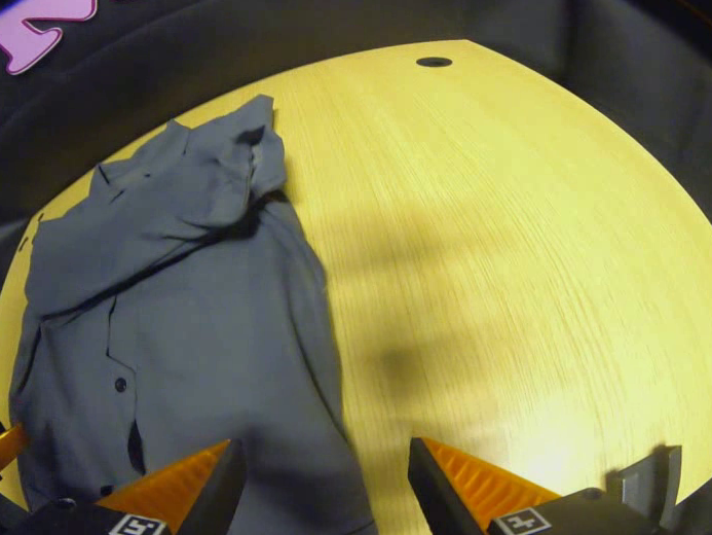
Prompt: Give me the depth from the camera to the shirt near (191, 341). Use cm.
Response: It's about 22.9 cm away.

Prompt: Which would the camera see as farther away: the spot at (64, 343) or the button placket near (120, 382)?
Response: It's the spot at (64, 343).

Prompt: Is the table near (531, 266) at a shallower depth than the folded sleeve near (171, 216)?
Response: yes

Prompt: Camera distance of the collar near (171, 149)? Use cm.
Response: About 42.2 cm from the camera.

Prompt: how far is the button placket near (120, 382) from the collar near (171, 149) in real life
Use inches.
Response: They're about 15.5 in apart.

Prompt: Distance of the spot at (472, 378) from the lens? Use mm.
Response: Maybe 176 mm.

